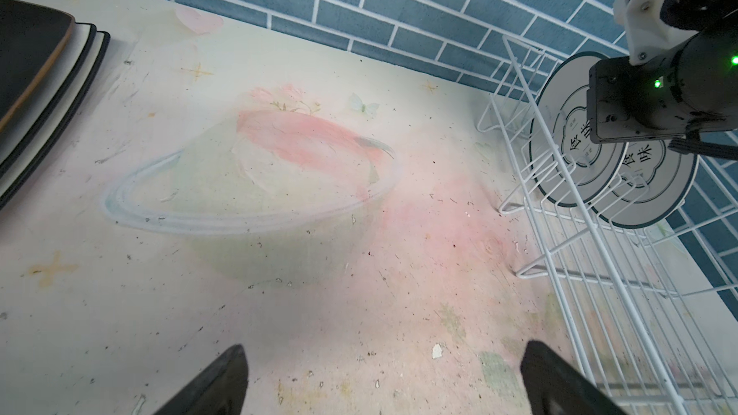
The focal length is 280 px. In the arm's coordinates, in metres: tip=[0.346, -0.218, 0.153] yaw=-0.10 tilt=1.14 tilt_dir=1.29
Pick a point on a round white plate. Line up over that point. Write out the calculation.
Round white plate: at (561, 97)
Spot straight below the gripper: (305, 390)
Gap right in the picture ≈ 0.283 m
Gap up in the picture ≈ 0.315 m
Picture right, in the arm's axes = (cos(yaw), sin(yaw)) = (cos(-0.10), sin(-0.10)) = (0.995, -0.100)
Picture up, in the arm's axes = (-sin(yaw), cos(yaw)) = (0.100, 0.995)
Move = gap right * picture right + gap up * picture up = 0.283 * (0.995, -0.100) + 0.315 * (0.100, 0.995) = (0.313, 0.285) m
Target = tip + move = (0.346, -0.218) + (0.313, 0.285) = (0.659, 0.067) m
Length of the move = sqrt(0.313^2 + 0.285^2) = 0.423 m
Lined up to begin with (within 0.02 m)? 0.423 >= 0.02, so no
